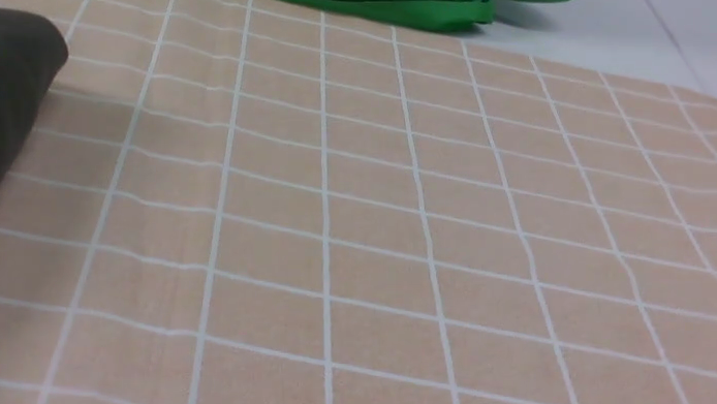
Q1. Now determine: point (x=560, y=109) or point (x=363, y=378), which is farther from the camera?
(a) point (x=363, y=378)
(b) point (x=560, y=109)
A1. (b) point (x=560, y=109)

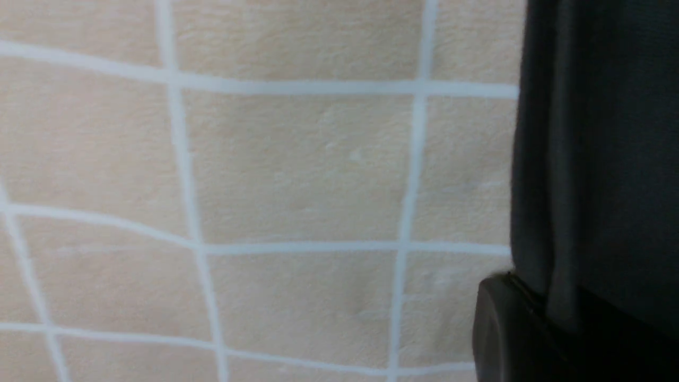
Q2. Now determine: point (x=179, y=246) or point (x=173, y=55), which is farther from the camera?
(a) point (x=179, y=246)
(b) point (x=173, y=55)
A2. (a) point (x=179, y=246)

